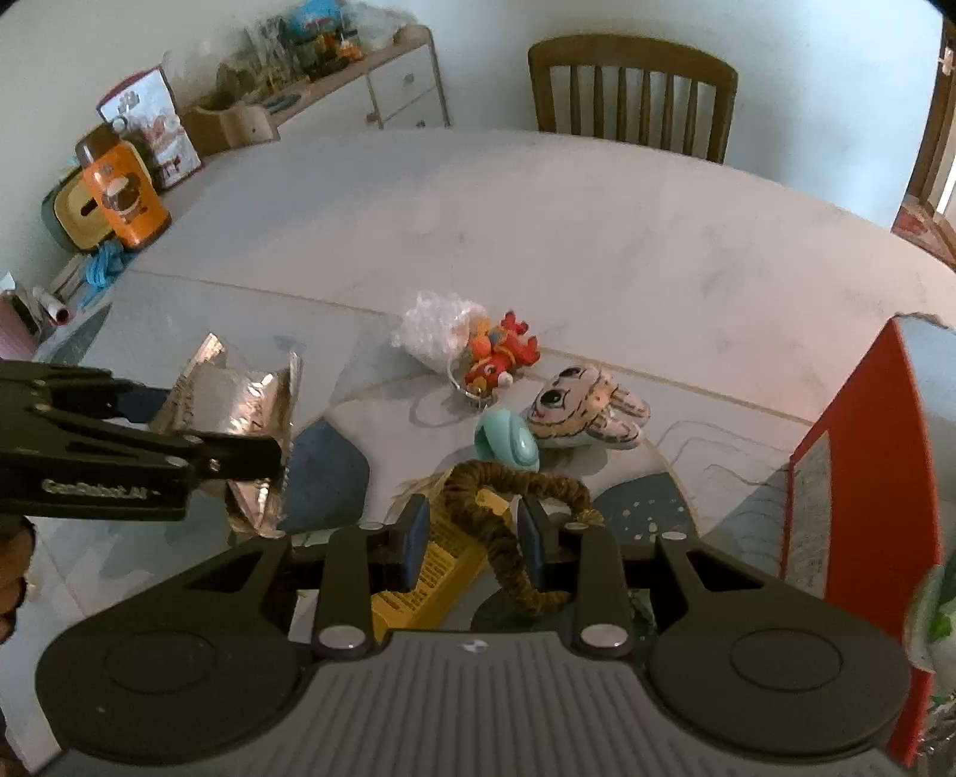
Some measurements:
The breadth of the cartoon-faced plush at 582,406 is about 5.5 cm.
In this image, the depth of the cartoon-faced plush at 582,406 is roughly 19.7 cm.
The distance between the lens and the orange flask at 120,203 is 39.5 cm.
